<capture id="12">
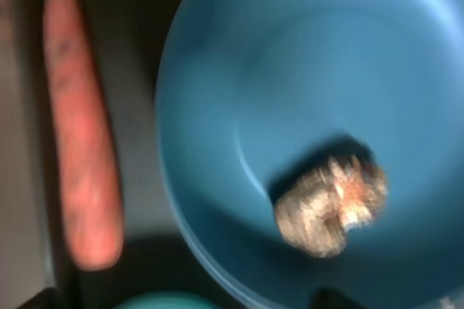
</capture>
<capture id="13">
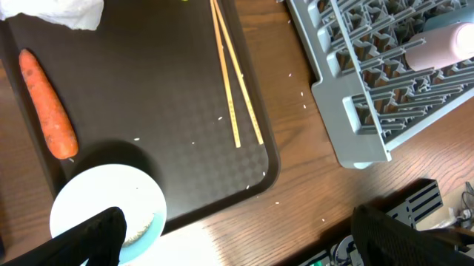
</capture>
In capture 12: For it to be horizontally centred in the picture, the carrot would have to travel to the right.
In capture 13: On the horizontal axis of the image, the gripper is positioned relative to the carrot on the right.
